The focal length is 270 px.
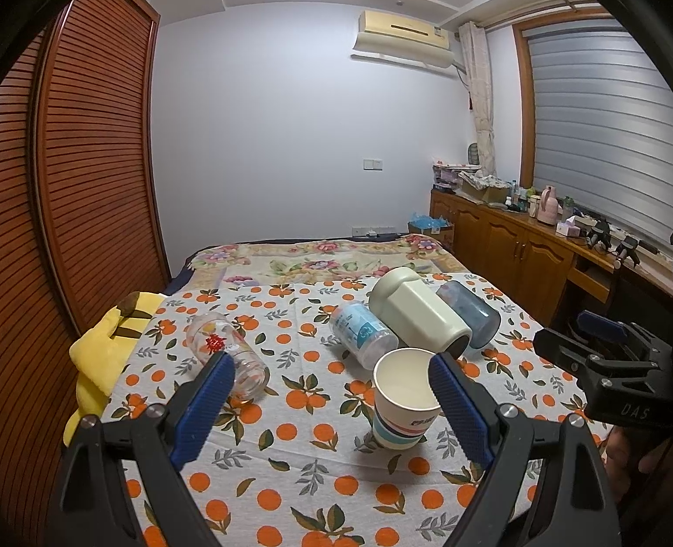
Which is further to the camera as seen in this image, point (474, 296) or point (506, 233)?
point (506, 233)

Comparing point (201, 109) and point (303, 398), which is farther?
point (201, 109)

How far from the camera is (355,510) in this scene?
156 millimetres

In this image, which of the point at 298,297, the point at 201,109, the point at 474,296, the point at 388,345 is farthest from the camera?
the point at 201,109

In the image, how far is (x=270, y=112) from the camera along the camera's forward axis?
1802mm

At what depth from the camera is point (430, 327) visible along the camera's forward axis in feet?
0.96

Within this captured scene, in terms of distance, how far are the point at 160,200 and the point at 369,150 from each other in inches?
71.87

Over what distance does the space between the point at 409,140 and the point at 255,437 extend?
2.44 m

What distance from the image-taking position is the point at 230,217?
2.09 meters

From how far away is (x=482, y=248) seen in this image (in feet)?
5.65

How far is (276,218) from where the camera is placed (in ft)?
7.16

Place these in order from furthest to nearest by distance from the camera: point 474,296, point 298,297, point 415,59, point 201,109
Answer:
point 415,59
point 201,109
point 298,297
point 474,296

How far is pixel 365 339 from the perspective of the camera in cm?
29.8

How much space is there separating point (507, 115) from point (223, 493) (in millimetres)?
2607

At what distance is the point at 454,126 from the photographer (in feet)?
6.94

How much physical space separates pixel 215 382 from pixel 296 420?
18.9cm

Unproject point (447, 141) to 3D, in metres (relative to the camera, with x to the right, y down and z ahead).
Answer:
(1.049, -1.254, 2.175)

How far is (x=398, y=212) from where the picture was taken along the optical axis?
7.825ft

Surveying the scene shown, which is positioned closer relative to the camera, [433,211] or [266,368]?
[266,368]

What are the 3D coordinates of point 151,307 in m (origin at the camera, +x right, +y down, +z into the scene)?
(-0.465, 0.083, 0.556)

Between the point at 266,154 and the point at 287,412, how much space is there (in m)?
2.08

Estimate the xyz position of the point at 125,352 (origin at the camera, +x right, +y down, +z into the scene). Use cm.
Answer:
(-44.1, 16.1, 41.6)

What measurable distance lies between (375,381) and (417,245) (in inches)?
53.82
